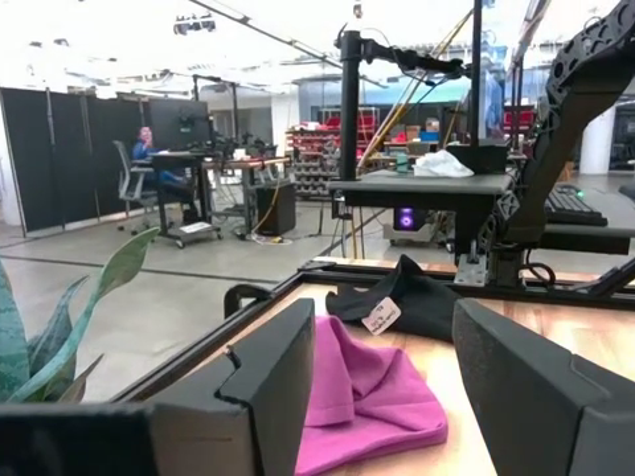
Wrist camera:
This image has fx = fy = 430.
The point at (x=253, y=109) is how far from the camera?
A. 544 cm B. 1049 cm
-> A
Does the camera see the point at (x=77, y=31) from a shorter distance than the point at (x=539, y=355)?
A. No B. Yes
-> A
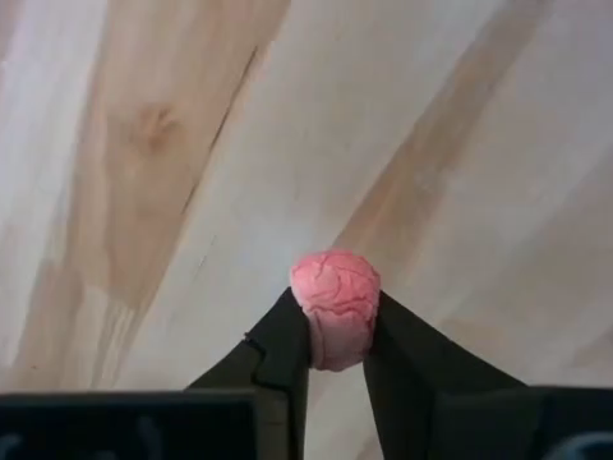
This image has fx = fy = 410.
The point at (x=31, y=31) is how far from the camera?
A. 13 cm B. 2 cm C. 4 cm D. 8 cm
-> A
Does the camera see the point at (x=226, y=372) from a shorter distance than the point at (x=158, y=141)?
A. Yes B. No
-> A
